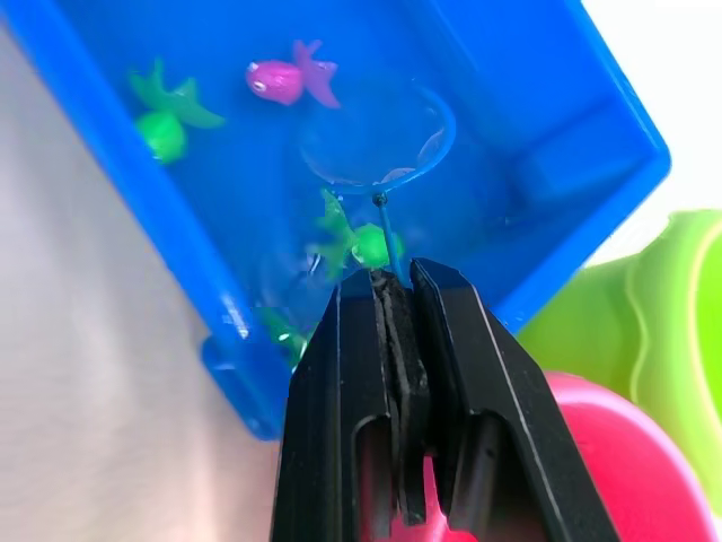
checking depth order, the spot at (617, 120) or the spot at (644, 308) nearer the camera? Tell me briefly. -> The spot at (644, 308) sits closer.
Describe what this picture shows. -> A black gripper holds a small blue-ringed scoop over a blue tub with green and pink toy fish in it, with a pink container and a lime green one beside it.
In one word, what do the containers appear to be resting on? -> Table
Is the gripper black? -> Yes, it's black.
